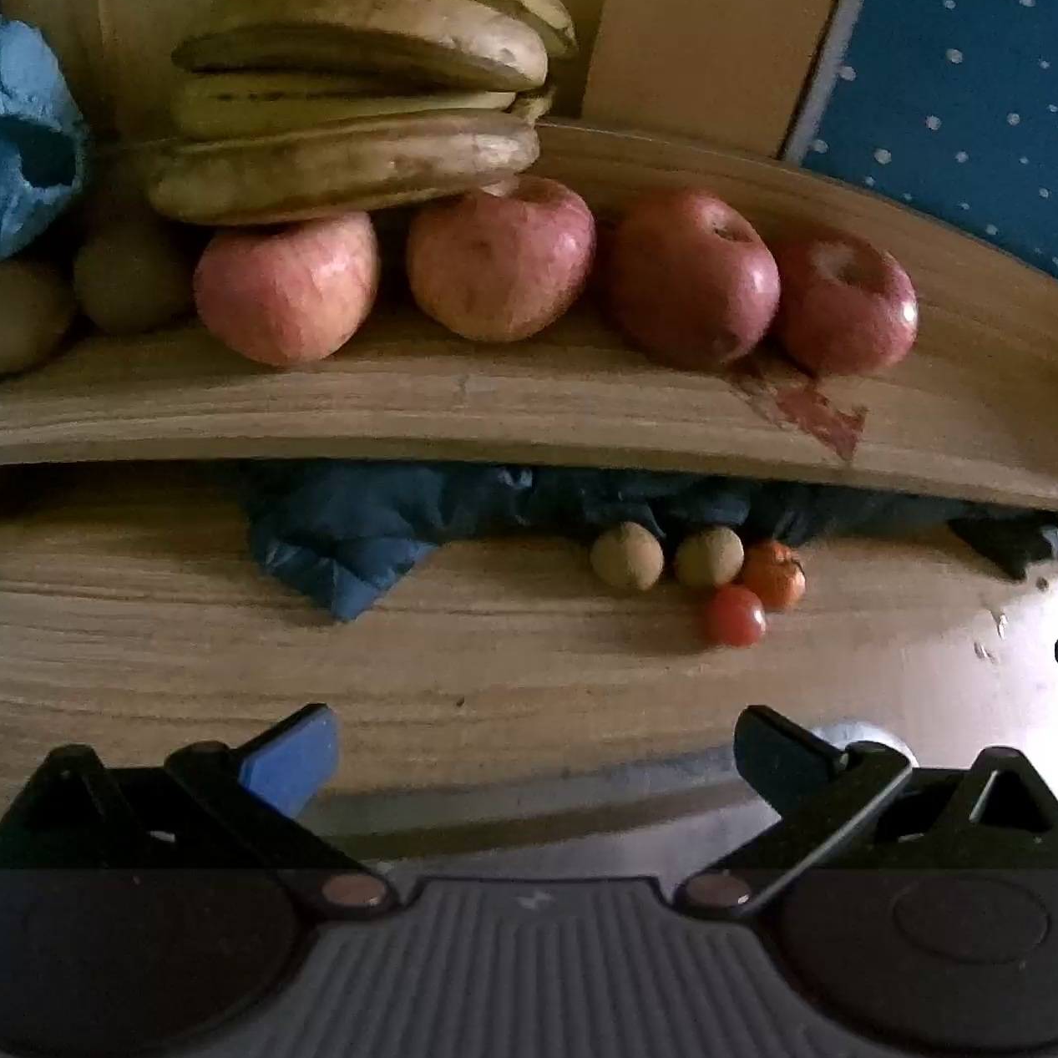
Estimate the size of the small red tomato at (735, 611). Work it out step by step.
Real size ≈ 2.7 cm
Edge pixels: (733, 647), (737, 580)
Size in pixels = √((737 − 733)² + (647 − 580)²) = 67 px
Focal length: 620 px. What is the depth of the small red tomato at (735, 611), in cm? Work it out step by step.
Distance from the camera = focal length × real size ÷ size in pixels = 620 × 2.7 ÷ 67 = 25.0 cm
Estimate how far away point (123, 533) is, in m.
0.232
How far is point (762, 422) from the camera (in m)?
0.223
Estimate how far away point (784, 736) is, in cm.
11.3
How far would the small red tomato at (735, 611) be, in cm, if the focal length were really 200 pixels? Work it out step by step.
Distance from the camera = focal length × real size ÷ size in pixels = 200 × 2.7 ÷ 67 = 8.1 cm
